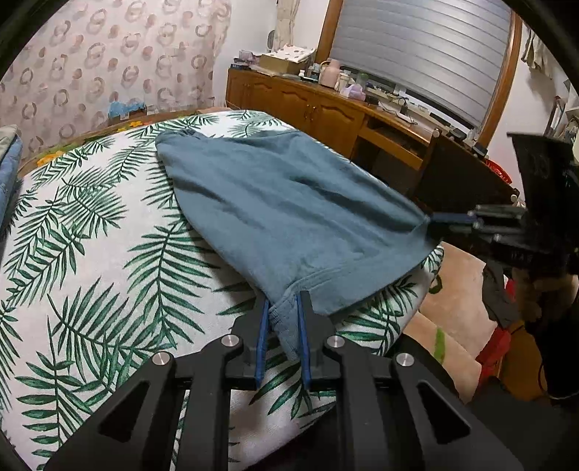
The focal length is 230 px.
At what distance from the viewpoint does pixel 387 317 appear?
161 millimetres

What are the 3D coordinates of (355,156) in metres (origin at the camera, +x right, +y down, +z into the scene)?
(0.426, -0.506, 1.358)

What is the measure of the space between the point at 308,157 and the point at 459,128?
151.2 centimetres

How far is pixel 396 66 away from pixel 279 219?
69.33 inches

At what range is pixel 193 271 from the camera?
15.4 centimetres

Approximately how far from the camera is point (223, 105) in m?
1.93

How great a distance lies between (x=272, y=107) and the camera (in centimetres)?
159.2

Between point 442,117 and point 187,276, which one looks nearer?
point 187,276

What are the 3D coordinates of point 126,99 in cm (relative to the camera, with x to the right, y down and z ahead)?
(-132.4, -114.4, 126.2)

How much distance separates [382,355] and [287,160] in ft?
0.74

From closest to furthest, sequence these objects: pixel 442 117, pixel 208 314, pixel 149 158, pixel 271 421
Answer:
pixel 271 421 → pixel 208 314 → pixel 149 158 → pixel 442 117

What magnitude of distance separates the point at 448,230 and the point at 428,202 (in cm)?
92.0

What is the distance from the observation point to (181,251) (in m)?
0.16

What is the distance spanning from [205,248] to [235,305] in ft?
0.18

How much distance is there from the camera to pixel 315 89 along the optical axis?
4.177 ft

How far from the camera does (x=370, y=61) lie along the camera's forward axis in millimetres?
1288

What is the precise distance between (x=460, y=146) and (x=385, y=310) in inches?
33.46

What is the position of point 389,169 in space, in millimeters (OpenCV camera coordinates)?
(684, -455, 1404)

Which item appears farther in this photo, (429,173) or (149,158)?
(429,173)

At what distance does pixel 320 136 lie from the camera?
4.646 ft

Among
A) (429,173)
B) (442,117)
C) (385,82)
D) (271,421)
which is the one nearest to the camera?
(271,421)

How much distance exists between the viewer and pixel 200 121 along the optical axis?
13.89 inches

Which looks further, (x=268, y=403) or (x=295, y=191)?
(x=295, y=191)
